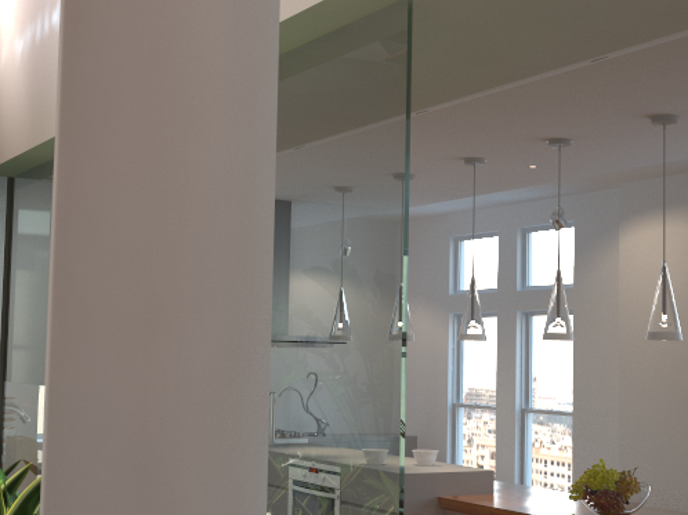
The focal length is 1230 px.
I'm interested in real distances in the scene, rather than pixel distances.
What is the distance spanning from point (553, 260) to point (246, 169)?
811 centimetres

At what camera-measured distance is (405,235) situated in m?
2.78

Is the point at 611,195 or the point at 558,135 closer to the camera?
the point at 558,135

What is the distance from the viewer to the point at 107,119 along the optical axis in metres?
1.70

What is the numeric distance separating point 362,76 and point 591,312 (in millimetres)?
6435

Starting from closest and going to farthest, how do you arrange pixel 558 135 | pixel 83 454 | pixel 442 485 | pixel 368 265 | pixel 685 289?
pixel 83 454 < pixel 368 265 < pixel 558 135 < pixel 442 485 < pixel 685 289

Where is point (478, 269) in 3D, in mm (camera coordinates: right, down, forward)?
(1159, 107, 10530)

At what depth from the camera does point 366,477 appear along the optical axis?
9.37 feet

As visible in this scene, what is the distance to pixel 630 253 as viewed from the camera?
8595mm

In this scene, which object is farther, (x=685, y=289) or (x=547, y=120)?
(x=685, y=289)

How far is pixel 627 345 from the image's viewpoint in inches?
337

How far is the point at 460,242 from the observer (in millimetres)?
10786

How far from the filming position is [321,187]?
10.3 ft

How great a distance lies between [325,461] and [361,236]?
57 cm

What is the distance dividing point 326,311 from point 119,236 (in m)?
1.43

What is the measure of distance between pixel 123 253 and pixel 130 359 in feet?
0.48

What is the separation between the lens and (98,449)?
1.66 metres

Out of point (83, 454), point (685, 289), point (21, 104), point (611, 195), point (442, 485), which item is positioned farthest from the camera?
point (611, 195)

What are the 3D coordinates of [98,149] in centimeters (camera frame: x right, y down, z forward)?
(-34, -15, 170)

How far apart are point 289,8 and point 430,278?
319 inches

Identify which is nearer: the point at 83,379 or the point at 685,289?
the point at 83,379

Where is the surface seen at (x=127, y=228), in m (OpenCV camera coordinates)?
(-0.30, -0.04, 1.68)

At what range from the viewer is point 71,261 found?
1.71m
